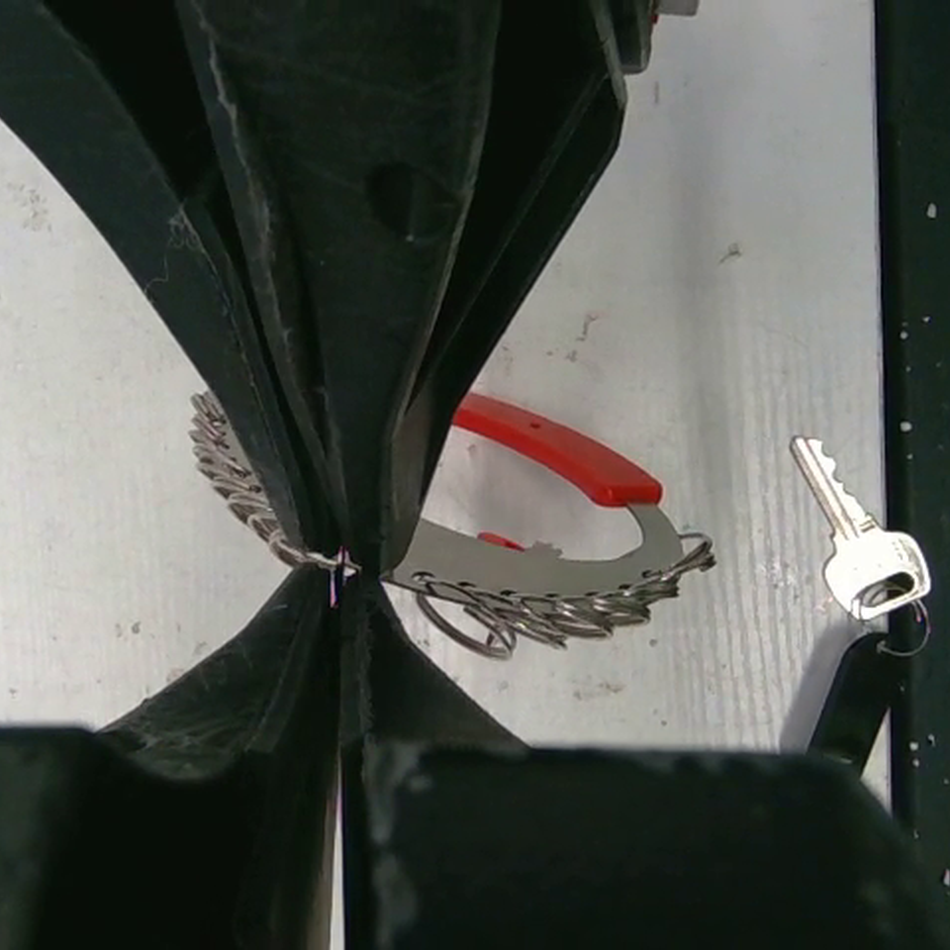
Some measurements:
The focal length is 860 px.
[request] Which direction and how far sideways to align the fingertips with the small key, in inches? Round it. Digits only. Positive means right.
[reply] +6
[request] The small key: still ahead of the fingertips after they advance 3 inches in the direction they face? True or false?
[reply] false
